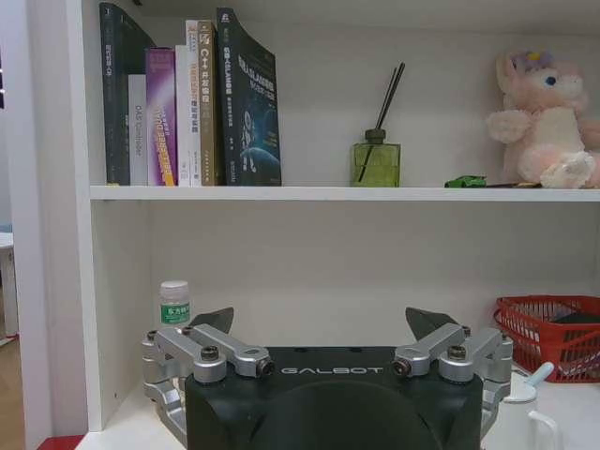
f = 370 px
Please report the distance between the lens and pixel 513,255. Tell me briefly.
Depth: 80.0 cm.
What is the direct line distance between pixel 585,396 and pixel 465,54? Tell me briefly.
Approximately 66.7 cm.
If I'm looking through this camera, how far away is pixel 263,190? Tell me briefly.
50.3 cm.
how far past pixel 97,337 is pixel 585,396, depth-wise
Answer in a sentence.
Pixel 585,396 is farther by 11.3 cm.
